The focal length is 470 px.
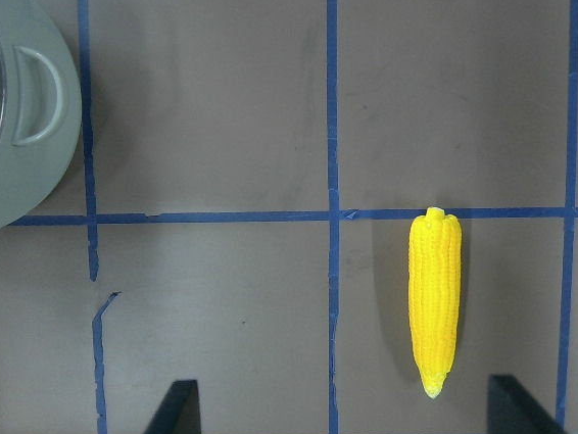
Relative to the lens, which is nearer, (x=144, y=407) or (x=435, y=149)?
(x=435, y=149)

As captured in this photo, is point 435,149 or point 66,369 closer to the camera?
point 435,149

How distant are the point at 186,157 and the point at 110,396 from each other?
0.262 meters

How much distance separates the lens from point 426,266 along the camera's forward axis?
431 mm

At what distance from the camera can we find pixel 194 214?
1.576 ft

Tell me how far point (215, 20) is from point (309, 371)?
1.191 feet

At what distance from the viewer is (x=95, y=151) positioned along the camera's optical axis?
18.83 inches

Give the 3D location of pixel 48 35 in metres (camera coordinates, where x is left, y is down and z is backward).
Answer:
(0.202, -0.153, -0.405)

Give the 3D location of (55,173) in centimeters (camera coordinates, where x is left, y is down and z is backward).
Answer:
(20.5, -3.9, -42.3)

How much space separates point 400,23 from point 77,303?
16.86 inches

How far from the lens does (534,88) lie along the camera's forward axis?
17.91 inches

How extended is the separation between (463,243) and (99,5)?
1.402 ft

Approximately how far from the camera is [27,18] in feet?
1.258

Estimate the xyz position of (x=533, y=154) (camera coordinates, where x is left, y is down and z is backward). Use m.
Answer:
(-0.242, -0.062, -0.461)

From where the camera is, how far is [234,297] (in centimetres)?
48.7

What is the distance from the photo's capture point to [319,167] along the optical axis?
471 mm

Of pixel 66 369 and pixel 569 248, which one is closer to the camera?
pixel 569 248

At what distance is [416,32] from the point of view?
0.455 meters

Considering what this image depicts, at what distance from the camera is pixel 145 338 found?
494mm

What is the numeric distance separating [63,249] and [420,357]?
14.59 inches

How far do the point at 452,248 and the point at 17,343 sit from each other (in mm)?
449
